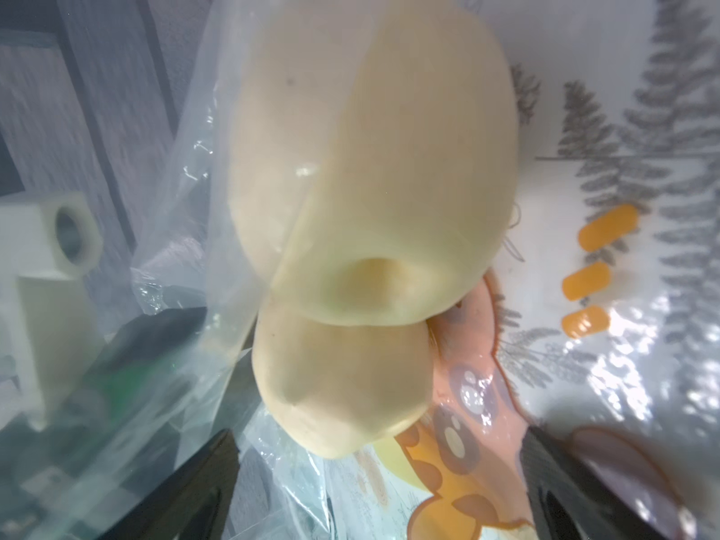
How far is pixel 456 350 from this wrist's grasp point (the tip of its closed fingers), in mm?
51

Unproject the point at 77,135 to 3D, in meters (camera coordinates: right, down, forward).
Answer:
(-0.365, -0.162, 0.411)

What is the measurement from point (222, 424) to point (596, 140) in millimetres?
206

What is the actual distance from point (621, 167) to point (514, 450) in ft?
0.310

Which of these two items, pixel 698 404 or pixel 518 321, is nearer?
pixel 698 404

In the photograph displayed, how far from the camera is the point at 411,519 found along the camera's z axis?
205mm

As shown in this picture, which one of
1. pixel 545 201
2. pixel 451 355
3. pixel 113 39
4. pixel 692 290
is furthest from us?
pixel 113 39

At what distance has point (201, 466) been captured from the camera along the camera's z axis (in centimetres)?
8.0

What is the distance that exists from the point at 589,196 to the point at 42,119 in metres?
0.572

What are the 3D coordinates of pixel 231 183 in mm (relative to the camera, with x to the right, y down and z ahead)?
(-30, -19, 73)

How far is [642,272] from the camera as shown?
6.5 centimetres

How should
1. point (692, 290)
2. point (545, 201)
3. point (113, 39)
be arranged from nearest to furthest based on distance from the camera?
point (692, 290) < point (545, 201) < point (113, 39)

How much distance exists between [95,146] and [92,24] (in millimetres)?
134

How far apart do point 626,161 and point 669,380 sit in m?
0.047

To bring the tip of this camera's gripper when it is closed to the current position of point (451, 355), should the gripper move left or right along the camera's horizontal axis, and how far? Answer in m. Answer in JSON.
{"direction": "right", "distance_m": 0.034}

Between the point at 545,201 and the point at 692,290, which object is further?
the point at 545,201

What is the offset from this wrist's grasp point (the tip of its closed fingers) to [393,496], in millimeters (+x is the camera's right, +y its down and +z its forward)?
(20, 108, 131)

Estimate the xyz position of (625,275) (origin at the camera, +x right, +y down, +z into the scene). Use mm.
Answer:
(63, 1, 68)

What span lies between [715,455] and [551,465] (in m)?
0.032

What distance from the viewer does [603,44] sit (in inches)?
2.52

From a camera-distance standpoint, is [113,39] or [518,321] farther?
[113,39]

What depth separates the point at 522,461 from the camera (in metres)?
0.096

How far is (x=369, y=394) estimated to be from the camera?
96mm

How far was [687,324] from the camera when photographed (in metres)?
0.060

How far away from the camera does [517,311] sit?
0.317ft

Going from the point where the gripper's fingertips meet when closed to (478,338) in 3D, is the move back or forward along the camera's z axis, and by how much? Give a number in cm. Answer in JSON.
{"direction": "forward", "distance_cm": 1.9}

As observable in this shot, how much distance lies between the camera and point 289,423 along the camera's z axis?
97mm
